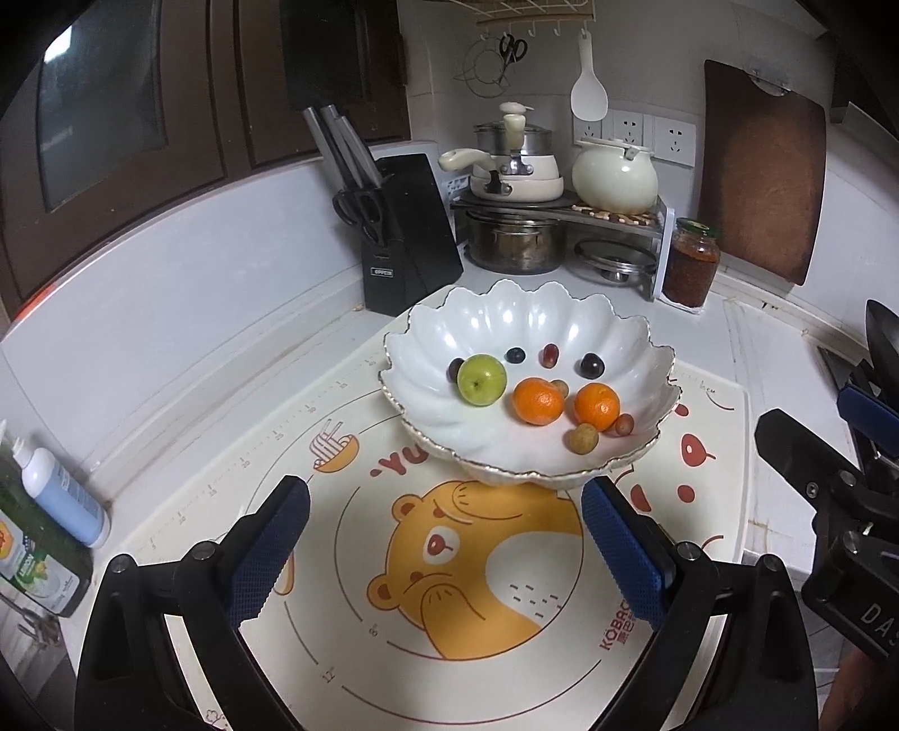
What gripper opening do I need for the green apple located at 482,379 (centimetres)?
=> Best guess: 4.8 centimetres.
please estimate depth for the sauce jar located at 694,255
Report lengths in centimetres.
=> I'd estimate 43.1 centimetres.
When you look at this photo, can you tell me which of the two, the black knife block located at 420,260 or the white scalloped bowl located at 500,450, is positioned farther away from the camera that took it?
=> The black knife block is more distant.
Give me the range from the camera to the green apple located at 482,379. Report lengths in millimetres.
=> Roughly 320 millimetres.
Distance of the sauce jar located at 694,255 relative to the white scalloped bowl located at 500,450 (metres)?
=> They're about 0.468 metres apart.
